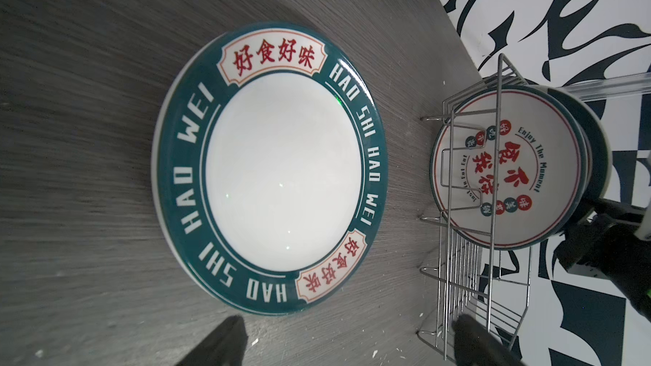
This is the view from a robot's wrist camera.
Which direction and how far sideways to align the fingertips with the round white plate at x=270, y=168?
(a) left 56 mm
(b) right 56 mm
a
offset fingertips→the teal-rimmed plate at x=595, y=143, gripper frame, all three axes
(a) left 279 mm, up 13 mm, forward 198 mm
(b) right 279 mm, up 13 mm, forward 198 mm
b
To aim at the round white plate at x=270, y=168, must I shift up or down in what my camera sees?
(a) up
(b) down
a
How far past the fingertips, in the pointing direction, is the round white plate at x=270, y=168?
(a) 114 mm
(b) 76 mm
a
